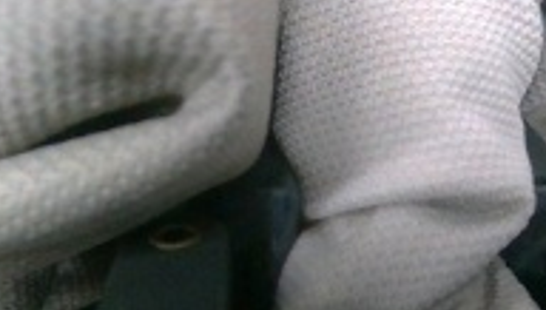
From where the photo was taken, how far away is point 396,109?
7.4cm

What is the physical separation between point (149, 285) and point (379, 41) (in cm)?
4.2

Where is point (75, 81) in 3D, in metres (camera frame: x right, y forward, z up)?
(-0.025, 0.081, 0.009)

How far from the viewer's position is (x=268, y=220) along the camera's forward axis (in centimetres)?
8.0

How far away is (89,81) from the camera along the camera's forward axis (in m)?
0.082

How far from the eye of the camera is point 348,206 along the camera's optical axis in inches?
2.98

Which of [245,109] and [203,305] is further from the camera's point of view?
[245,109]

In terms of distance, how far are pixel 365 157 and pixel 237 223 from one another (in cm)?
1.9

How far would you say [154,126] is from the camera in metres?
0.086

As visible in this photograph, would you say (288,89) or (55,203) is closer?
(55,203)

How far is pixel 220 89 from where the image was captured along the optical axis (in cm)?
8.5

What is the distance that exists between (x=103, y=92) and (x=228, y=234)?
0.025 metres

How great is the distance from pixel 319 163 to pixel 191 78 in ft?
0.068

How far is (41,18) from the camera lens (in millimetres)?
77

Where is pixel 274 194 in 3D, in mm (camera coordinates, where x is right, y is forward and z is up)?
(0, 81, -5)

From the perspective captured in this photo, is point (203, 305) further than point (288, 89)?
No

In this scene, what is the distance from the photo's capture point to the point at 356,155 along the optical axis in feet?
0.251

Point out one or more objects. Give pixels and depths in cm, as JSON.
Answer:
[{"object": "cloth", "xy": [410, 118], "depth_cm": 7.3}]
